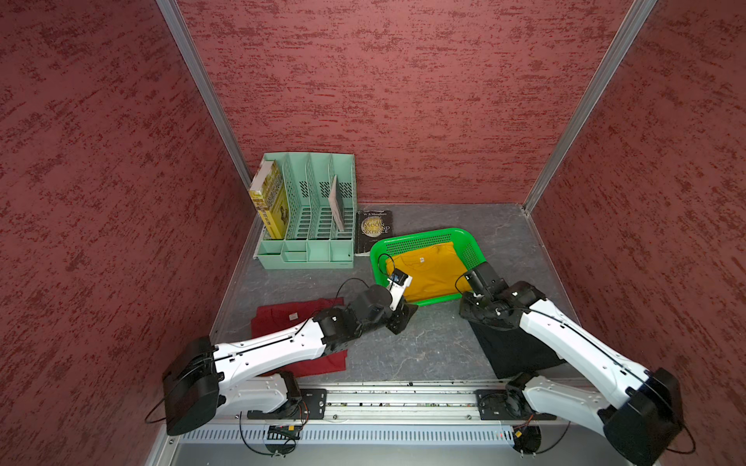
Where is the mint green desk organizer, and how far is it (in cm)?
(319, 189), 115.3 cm
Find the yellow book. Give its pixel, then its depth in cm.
(268, 195), 94.6 cm
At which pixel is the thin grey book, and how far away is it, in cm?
(335, 198), 99.7 cm
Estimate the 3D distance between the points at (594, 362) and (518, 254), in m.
0.674
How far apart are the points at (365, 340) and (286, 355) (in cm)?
41.2
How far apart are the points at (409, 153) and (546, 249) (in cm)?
68.4
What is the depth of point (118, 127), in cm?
59.7
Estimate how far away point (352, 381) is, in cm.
80.2
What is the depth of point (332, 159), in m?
1.023
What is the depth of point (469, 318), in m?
0.711
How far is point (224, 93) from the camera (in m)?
0.901
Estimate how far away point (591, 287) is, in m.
0.898
